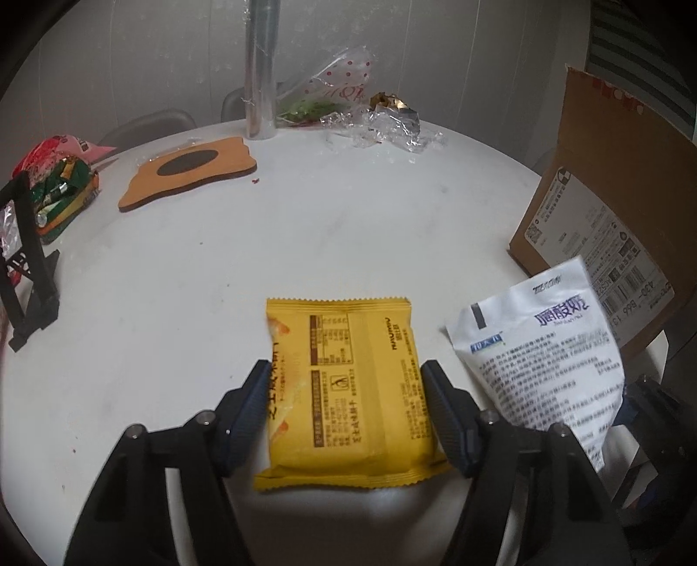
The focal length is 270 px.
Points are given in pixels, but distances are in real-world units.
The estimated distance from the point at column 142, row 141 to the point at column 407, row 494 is 96.2 cm.
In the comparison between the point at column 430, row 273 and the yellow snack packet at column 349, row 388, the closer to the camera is the yellow snack packet at column 349, row 388.
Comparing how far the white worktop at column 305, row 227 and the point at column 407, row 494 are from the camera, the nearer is the point at column 407, row 494.
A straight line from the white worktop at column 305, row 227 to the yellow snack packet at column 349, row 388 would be 14.6 cm long.
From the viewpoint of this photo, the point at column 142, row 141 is 53.0 cm away.
